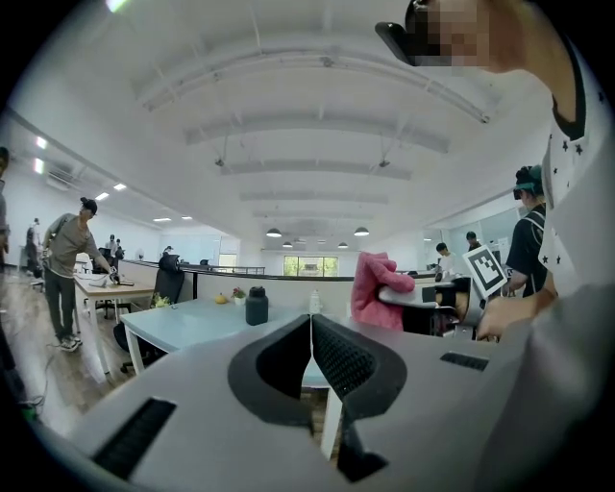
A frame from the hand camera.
Given the spot at pixel column 359, row 145 and the dark cylindrical container at column 257, row 307, return the one closer to the camera.
Answer:
The dark cylindrical container at column 257, row 307
Farther one, the spot at pixel column 190, row 206 or the spot at pixel column 299, row 201?
Answer:
The spot at pixel column 299, row 201
How far back from the lens is the spot at pixel column 261, row 299, in centimeters?
Answer:
78 centimeters
Which is farther away in this picture, the spot at pixel column 324, row 309 or the spot at pixel column 198, row 165?
Answer:
The spot at pixel column 198, row 165
Estimate how far the spot at pixel column 299, row 201 lies from the dark cylindrical container at column 257, row 307 in the physical scene. In centimeters, please.
Answer:
481 centimeters
I'd like the distance from the camera to the spot at pixel column 412, row 244. In centimeters, please.
Answer:
394 centimeters
